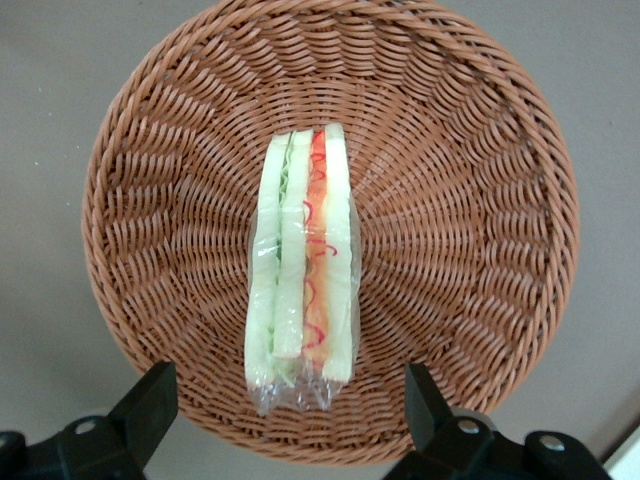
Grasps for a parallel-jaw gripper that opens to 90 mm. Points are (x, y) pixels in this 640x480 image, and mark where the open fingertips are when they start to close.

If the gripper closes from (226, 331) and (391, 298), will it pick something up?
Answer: Yes

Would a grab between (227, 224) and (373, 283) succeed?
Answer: No

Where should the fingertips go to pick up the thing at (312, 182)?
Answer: [[228, 262], [380, 254]]

